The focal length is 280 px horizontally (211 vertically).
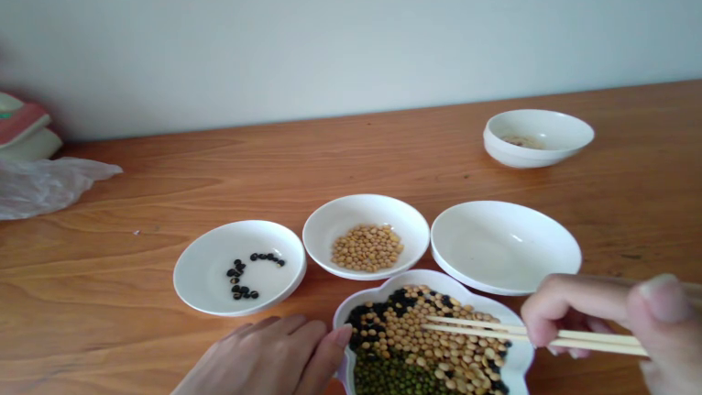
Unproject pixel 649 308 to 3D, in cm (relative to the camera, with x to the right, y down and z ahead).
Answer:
(10.2, 5.1, 9.8)

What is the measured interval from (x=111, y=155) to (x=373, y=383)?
585 mm

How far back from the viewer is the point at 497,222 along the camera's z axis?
279mm

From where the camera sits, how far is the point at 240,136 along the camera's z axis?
0.510 m

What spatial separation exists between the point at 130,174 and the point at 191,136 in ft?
0.471

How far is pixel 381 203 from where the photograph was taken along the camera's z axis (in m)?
0.300

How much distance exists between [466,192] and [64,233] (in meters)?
0.526

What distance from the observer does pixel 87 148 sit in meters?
0.512

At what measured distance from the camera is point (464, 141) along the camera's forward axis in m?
0.463

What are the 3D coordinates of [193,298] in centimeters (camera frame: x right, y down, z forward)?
(-14.1, 11.9, 23.7)

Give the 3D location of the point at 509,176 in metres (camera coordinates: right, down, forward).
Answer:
(0.208, -0.035, 0.394)

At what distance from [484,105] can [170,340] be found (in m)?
0.666

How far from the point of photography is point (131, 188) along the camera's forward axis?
1.345 feet

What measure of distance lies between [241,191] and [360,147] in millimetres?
203

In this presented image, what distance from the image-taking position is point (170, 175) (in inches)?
16.79

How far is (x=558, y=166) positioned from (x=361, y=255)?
32.0 cm

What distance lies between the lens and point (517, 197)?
36.3 centimetres

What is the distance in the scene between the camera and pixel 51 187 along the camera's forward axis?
1.224 feet
